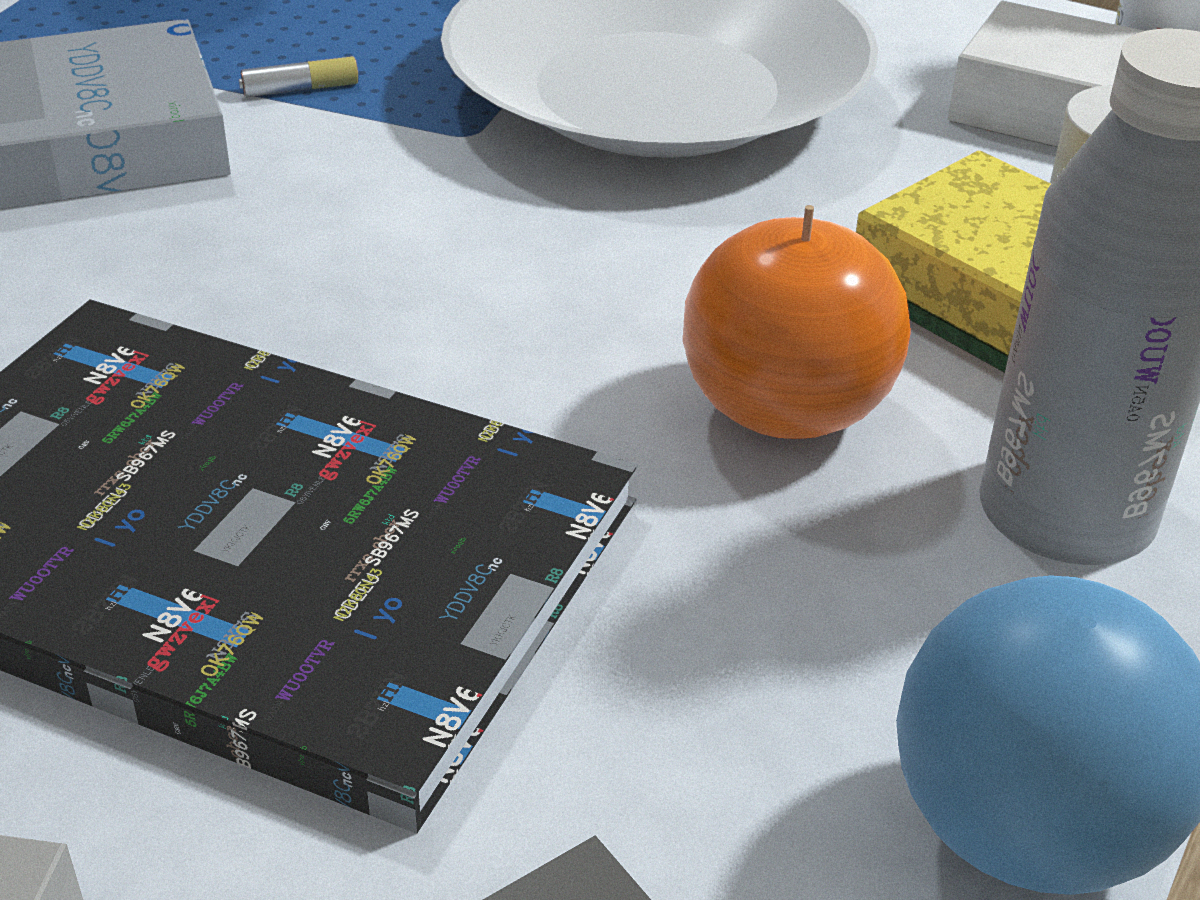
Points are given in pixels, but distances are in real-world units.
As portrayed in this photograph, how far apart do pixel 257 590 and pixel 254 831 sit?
2.55 inches

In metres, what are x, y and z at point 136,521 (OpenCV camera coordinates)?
(-0.120, 0.019, 0.427)

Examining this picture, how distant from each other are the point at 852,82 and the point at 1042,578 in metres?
0.304

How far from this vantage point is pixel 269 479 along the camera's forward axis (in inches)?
17.35

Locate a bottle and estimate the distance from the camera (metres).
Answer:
[1108, 325], 0.394 metres

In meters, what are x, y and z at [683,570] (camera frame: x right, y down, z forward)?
(0.022, 0.032, 0.436)

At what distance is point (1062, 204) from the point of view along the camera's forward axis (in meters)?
0.394

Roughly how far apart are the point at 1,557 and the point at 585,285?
0.209 meters

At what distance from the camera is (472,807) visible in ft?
1.229

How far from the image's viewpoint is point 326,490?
1.436 ft

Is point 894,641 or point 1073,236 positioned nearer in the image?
point 1073,236

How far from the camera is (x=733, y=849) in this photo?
0.367m

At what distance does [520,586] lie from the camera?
41.1cm

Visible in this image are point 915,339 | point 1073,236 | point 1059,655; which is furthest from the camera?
point 915,339

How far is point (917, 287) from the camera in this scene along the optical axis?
1.700 ft

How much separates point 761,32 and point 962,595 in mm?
316

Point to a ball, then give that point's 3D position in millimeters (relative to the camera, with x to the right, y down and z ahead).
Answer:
[1054,734], at (88, 55, 320)

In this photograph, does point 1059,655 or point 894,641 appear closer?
point 1059,655

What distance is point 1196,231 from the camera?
37.9 centimetres
